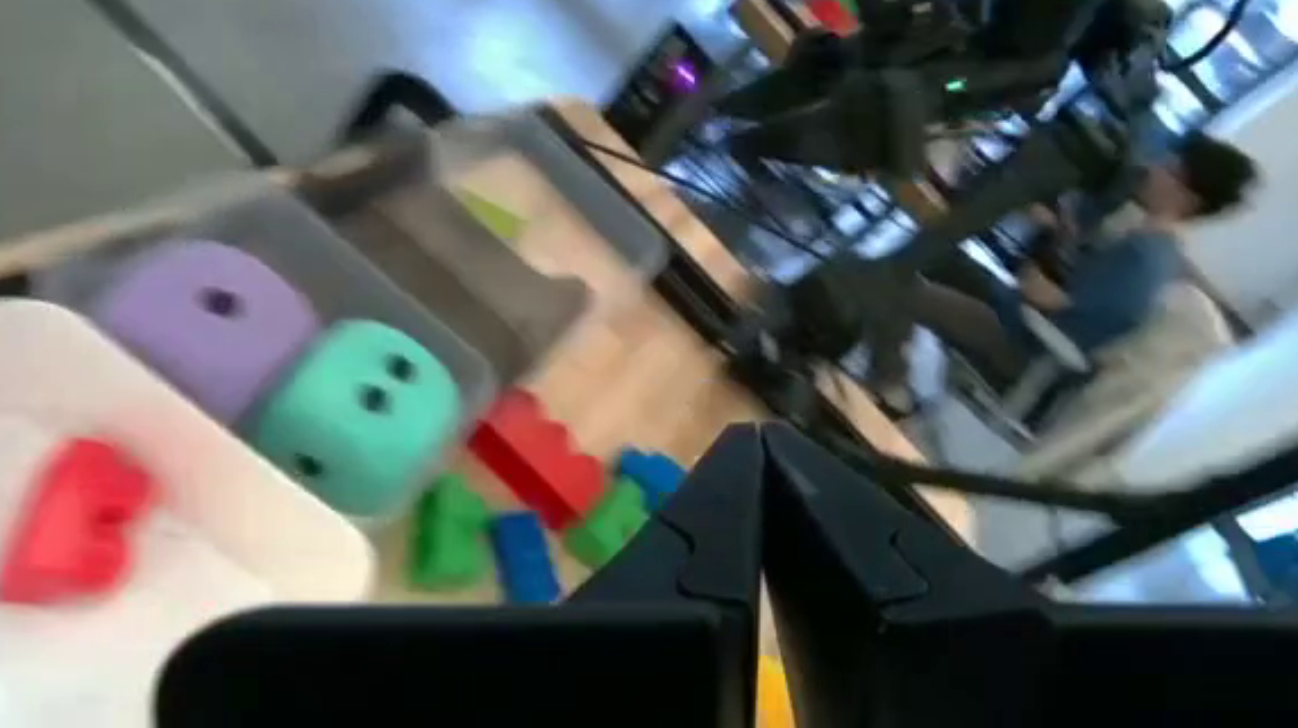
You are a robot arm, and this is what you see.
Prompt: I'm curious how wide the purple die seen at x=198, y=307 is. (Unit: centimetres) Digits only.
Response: 8.3

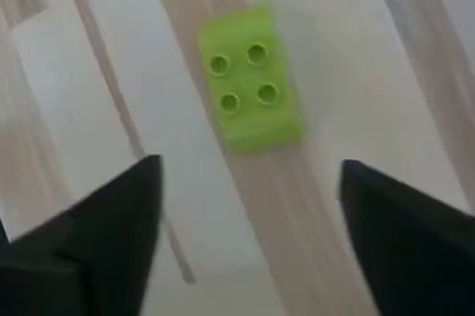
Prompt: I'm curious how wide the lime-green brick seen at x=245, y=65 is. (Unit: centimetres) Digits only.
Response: 3.2

